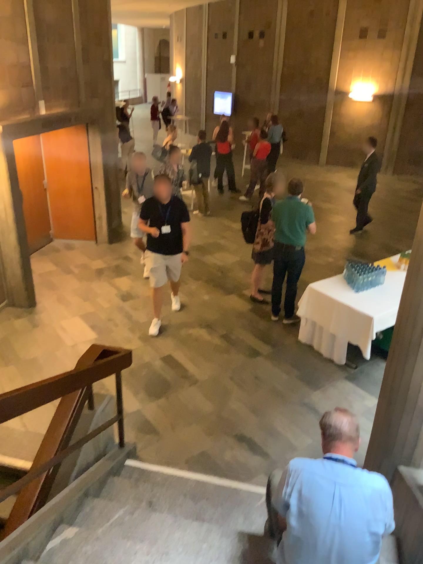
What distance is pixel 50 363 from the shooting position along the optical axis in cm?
469

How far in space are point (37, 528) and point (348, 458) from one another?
1.65 metres

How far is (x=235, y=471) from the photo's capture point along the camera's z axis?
372 centimetres

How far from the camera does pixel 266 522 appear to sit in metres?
2.24

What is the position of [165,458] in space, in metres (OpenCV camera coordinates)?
(-0.37, 1.49, 3.83)

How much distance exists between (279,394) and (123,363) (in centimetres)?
192

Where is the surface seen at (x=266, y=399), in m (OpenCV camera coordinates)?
(0.55, 1.20, 4.59)

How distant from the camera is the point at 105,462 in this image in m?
3.37

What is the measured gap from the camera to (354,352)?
16.3 feet

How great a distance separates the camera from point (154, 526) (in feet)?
9.18

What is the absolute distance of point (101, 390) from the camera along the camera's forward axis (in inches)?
148

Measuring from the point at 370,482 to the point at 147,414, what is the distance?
2605 mm

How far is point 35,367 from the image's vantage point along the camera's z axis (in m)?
4.60

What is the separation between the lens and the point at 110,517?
283 centimetres

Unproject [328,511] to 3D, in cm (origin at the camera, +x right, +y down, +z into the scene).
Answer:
(51, 102, 203)

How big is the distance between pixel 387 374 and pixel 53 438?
2.13 metres
